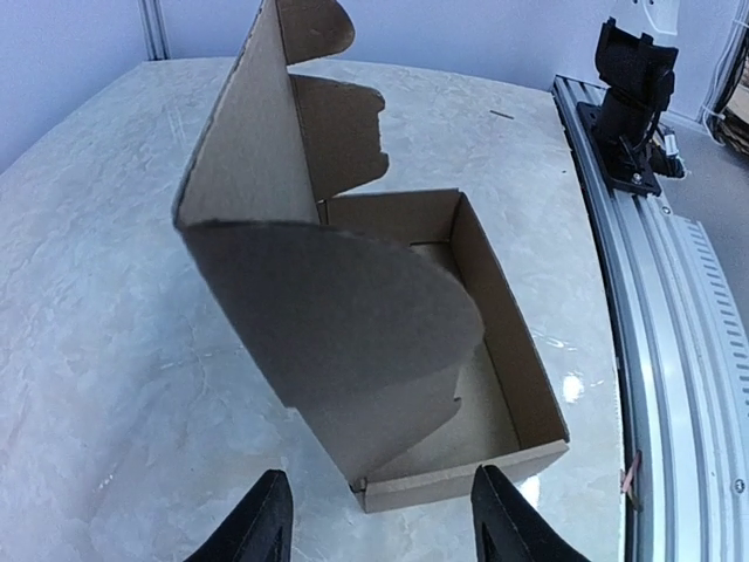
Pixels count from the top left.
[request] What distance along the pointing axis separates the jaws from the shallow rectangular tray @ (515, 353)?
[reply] Around 11.2 centimeters to go.
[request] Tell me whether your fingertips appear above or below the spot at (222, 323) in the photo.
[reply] The fingertips appear below the spot at (222, 323) in the photo.
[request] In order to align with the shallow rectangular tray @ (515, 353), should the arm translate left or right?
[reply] Should be right.
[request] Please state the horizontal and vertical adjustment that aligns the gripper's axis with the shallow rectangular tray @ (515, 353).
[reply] Move the gripper 7.5 centimeters right and 4.1 centimeters down.
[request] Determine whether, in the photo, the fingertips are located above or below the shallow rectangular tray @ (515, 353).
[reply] The fingertips appear below the shallow rectangular tray @ (515, 353) in the photo.
